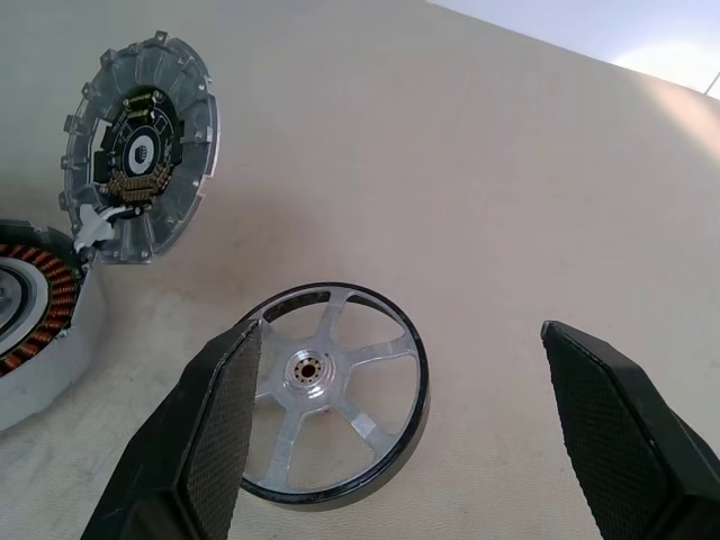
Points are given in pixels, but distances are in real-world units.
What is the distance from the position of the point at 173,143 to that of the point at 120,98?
4.0 cm

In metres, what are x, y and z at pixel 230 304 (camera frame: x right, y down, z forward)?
(-0.057, 0.016, 0.206)

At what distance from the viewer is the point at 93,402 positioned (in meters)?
0.165

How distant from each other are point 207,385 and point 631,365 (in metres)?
0.076

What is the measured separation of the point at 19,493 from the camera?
0.140m

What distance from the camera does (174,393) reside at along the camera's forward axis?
0.075m

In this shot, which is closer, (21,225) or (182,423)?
(182,423)

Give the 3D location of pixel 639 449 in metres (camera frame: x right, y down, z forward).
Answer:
(0.045, 0.028, 0.068)

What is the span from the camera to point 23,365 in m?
0.148

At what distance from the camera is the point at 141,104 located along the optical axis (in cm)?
17.9

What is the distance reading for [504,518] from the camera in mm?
146

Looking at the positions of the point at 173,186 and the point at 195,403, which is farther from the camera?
the point at 173,186

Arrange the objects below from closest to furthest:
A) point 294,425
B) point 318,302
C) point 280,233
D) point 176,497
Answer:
point 176,497 < point 294,425 < point 318,302 < point 280,233

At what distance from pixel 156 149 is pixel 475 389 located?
0.159 metres

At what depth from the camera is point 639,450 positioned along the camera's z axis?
6.8 centimetres

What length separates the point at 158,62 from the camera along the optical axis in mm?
172

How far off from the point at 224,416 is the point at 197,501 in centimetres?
1.5

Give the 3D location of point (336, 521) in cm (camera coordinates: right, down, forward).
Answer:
(-0.5, 8.0, 14.0)

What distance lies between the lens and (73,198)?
7.27 inches

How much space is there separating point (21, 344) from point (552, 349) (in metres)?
0.171

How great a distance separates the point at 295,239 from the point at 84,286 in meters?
0.105

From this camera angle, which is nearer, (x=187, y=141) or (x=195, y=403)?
(x=195, y=403)

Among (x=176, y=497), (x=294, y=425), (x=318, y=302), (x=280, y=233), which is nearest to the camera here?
(x=176, y=497)
